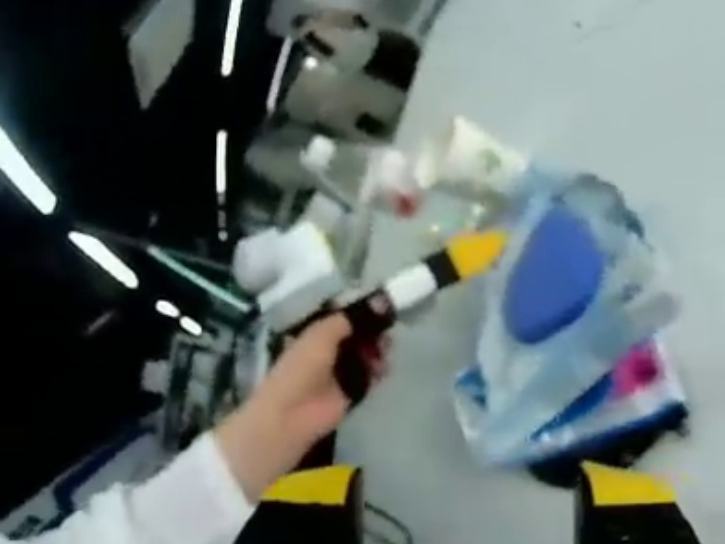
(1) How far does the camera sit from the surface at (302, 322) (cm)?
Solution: About 28.5 centimeters from the camera.
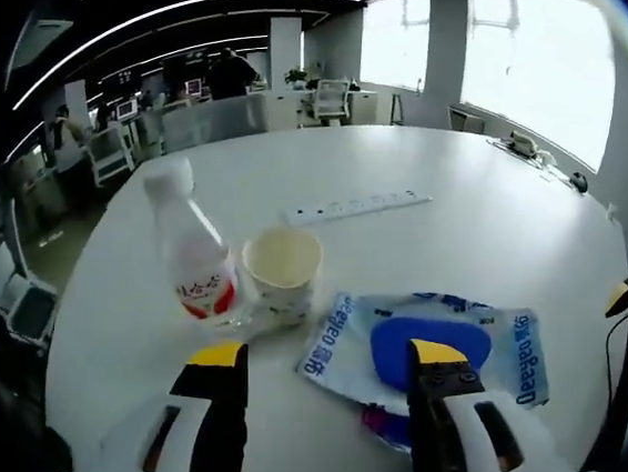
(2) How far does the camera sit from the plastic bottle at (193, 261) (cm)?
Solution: About 13.6 centimeters from the camera.
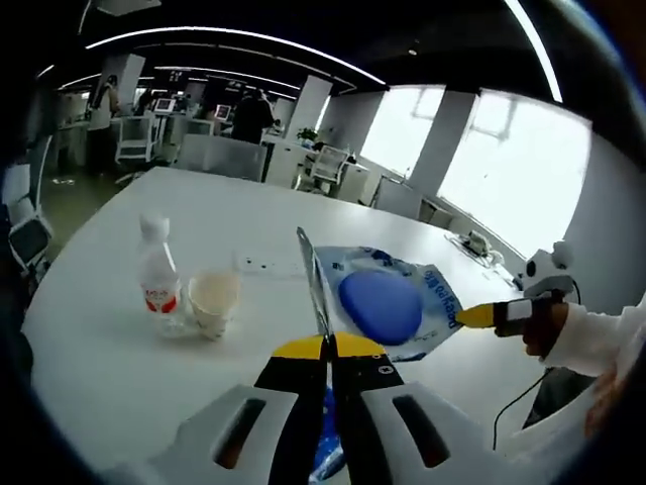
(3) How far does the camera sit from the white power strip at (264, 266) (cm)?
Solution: About 43.8 centimeters from the camera.
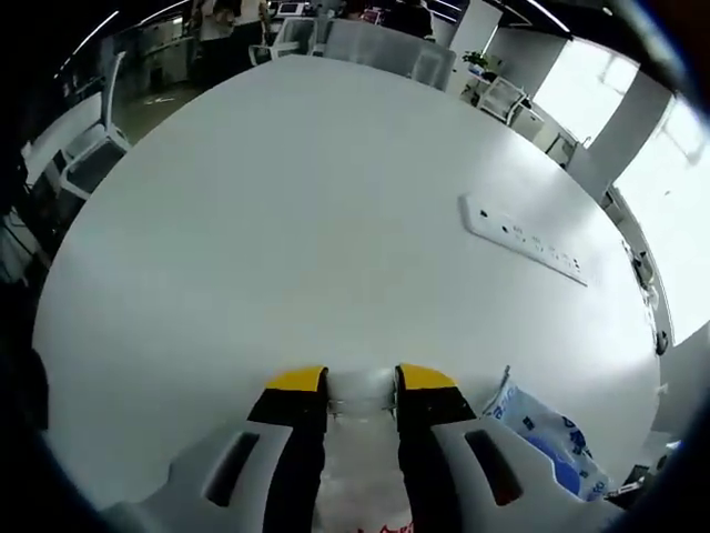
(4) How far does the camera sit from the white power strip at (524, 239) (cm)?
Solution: About 24.8 centimeters from the camera.
